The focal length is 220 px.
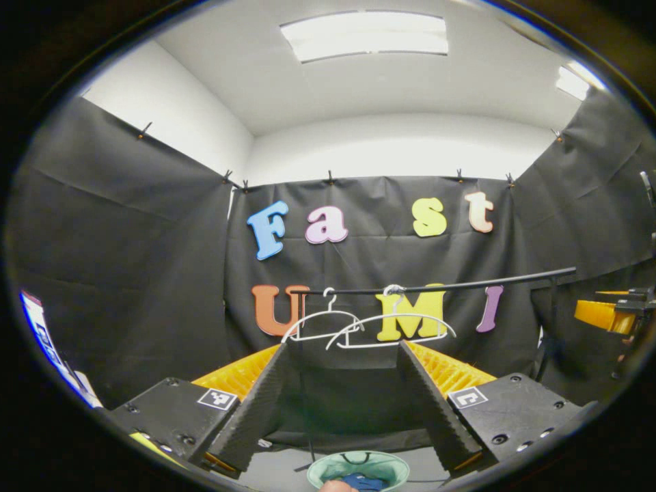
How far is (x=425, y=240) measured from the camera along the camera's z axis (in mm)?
974

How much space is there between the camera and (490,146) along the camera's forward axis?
1.435 m

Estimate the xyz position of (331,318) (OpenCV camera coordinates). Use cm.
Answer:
(1.3, 37.9, 95.2)

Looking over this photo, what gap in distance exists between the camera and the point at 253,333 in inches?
39.15

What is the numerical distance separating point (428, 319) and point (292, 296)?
65.1 cm

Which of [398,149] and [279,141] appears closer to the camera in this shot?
[398,149]

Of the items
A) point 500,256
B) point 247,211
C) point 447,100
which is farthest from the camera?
point 447,100

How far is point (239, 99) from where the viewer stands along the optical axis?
72.74 inches

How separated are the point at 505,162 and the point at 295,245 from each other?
6.495ft

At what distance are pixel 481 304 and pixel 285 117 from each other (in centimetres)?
280.2

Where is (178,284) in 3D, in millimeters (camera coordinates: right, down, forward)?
(-697, 196, 826)

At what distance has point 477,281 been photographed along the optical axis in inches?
32.82

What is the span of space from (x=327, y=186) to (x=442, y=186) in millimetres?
641

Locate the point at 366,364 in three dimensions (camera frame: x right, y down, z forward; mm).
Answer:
(163, 603, 834)

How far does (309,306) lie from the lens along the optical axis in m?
0.997

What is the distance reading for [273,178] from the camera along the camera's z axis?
2.101 metres

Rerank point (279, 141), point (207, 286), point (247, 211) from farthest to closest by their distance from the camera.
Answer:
1. point (279, 141)
2. point (247, 211)
3. point (207, 286)

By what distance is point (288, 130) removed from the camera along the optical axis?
229.4cm

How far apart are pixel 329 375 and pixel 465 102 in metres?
2.848

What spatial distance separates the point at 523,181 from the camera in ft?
2.408

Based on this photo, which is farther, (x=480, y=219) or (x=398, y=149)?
(x=398, y=149)

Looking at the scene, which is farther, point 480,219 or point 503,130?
point 503,130

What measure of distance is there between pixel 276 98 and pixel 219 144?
0.870 meters
